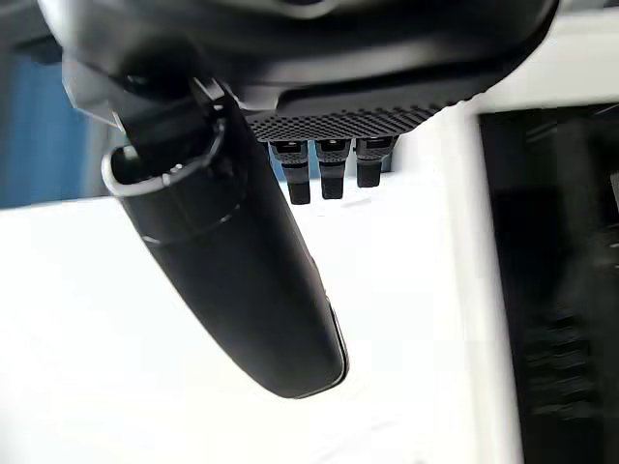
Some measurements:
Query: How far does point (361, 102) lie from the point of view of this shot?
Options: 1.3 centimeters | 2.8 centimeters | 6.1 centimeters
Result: 6.1 centimeters
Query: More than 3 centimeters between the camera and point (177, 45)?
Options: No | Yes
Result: Yes
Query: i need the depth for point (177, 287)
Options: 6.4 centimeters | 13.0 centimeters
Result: 6.4 centimeters
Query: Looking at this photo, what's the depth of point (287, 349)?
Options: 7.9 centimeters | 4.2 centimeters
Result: 7.9 centimeters
